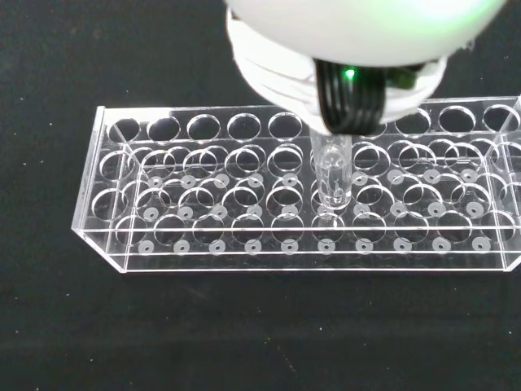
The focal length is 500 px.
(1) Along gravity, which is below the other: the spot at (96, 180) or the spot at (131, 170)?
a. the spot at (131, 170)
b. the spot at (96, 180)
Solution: a.
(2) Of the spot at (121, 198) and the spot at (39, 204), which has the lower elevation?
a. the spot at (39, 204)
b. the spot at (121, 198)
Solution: a.
